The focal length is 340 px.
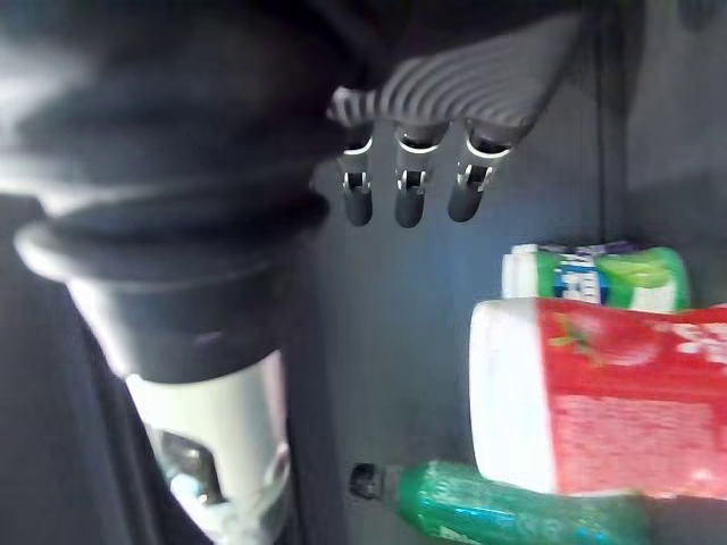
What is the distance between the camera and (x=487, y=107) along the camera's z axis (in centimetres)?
7.7

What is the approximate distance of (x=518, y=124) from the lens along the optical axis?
88mm

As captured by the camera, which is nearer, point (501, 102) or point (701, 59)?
point (501, 102)

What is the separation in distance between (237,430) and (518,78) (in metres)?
0.093

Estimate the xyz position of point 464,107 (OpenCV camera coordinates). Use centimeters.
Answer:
(2.4, -3.9, 7.5)

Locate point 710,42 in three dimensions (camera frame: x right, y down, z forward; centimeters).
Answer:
(17.8, -12.2, 16.3)

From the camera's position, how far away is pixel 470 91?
0.233 feet

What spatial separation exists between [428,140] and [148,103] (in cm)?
11.4

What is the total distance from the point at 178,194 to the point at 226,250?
0.035 feet

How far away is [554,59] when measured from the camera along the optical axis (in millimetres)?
66

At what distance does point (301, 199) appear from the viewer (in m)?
0.061

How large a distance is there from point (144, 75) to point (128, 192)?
15 millimetres

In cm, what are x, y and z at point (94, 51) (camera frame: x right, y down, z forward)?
(-2.7, -2.4, 3.5)

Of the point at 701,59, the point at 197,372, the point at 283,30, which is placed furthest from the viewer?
the point at 701,59

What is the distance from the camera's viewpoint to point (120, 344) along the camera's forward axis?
0.200ft

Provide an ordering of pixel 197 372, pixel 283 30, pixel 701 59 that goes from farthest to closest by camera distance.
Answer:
pixel 701 59
pixel 197 372
pixel 283 30

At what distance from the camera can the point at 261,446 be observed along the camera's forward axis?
7.6 cm

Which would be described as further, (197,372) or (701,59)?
(701,59)

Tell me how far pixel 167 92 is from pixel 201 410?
5.6cm

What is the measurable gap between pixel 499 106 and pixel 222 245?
0.068 meters

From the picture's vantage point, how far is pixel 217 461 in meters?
0.073

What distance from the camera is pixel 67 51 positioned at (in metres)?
0.034
